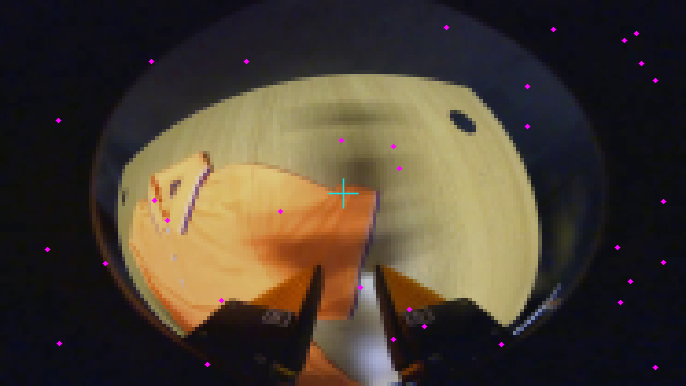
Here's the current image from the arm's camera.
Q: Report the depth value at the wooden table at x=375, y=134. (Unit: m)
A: 0.189 m.
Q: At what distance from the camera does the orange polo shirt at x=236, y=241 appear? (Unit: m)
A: 0.143 m.
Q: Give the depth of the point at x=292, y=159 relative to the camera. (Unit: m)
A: 0.176 m.
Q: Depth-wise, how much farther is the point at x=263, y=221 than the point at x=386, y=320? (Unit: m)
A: 0.079 m.
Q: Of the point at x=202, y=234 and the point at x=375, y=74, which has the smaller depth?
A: The point at x=202, y=234.
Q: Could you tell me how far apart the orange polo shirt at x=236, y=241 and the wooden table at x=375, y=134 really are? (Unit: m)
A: 0.203 m.
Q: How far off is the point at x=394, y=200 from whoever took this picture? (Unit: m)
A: 0.166 m.
